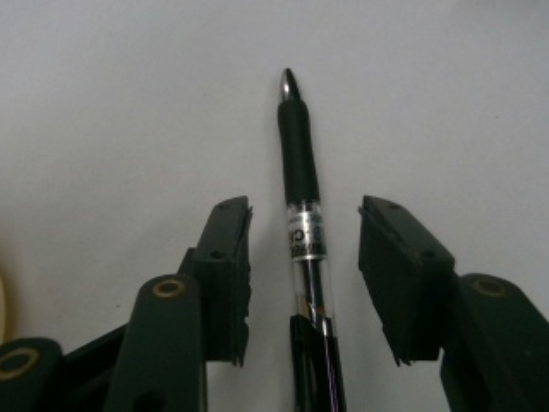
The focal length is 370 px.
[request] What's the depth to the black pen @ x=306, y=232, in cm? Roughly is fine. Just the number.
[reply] 12
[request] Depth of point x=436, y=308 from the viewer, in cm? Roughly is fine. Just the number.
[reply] 7
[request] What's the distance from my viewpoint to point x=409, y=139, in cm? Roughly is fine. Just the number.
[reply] 14
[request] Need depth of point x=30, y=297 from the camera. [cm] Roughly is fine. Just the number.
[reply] 12
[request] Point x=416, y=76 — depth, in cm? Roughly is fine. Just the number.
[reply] 15
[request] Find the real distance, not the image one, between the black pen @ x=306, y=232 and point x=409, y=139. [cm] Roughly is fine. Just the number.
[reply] 6
